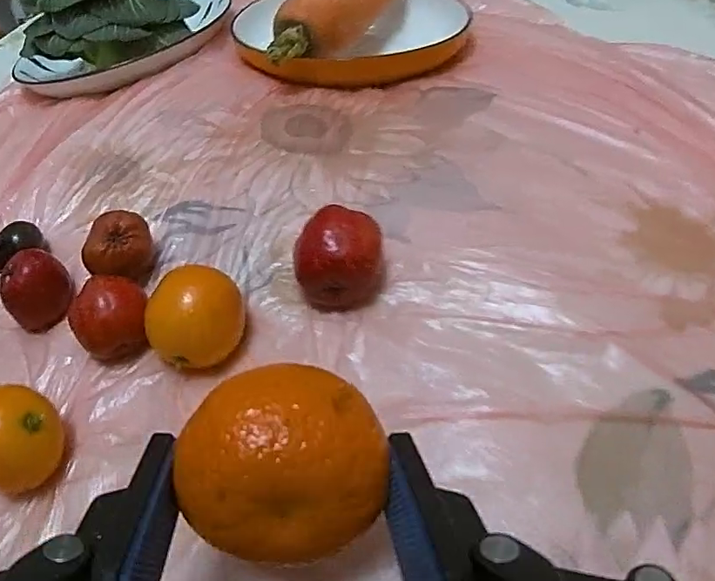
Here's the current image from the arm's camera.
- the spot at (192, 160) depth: 257mm
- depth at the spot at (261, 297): 203mm
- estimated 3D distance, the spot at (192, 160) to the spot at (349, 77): 111mm
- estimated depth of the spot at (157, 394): 178mm
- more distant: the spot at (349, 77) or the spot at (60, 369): the spot at (349, 77)
